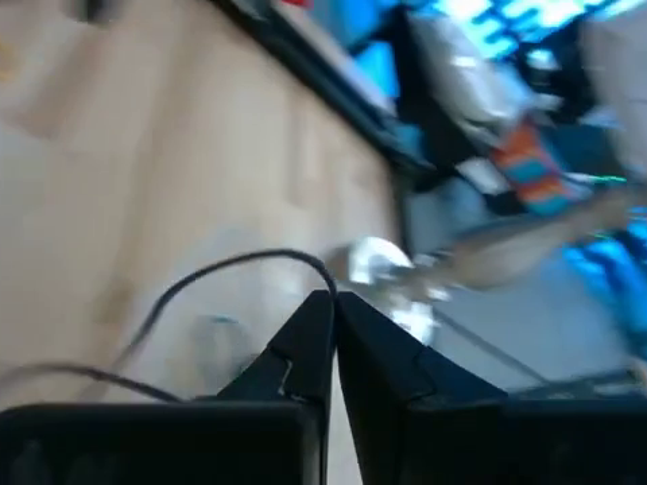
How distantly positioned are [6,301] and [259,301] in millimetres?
175

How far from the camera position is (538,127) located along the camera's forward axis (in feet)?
4.70

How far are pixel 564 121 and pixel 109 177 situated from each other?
4.832ft

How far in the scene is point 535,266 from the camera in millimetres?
384

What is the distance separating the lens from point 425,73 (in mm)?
1170

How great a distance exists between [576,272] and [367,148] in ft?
14.94

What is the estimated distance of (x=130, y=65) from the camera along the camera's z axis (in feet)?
1.10

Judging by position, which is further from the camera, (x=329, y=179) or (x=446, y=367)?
(x=329, y=179)

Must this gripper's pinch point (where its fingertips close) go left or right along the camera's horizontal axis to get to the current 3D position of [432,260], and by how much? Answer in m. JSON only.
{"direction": "right", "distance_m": 0.097}

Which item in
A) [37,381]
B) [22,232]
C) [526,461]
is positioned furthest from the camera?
[22,232]

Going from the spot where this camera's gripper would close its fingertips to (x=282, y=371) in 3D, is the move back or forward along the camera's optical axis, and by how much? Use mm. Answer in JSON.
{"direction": "back", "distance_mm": 44}

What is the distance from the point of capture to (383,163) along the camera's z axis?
662 millimetres

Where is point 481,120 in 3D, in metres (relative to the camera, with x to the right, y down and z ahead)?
(0.441, -0.341, 1.245)

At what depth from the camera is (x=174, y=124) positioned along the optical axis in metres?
0.35

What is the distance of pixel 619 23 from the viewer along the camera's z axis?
0.26 m

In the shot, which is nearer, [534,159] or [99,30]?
[99,30]

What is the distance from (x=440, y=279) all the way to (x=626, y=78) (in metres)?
0.21

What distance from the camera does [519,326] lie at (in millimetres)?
3230

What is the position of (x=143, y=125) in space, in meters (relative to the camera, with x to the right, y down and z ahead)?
(-0.135, -0.088, 0.323)

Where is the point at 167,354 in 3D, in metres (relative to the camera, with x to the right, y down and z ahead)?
(-0.096, 0.069, 0.265)

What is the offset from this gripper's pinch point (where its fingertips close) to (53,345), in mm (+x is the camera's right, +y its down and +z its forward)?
(-143, 35, 107)

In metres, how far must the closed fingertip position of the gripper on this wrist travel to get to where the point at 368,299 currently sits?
0.31

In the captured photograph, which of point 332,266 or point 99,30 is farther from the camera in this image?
point 332,266

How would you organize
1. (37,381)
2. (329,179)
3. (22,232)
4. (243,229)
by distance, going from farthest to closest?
1. (329,179)
2. (243,229)
3. (22,232)
4. (37,381)

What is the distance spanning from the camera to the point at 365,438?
0.08 m

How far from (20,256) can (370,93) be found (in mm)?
593

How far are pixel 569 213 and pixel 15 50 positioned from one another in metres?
0.41
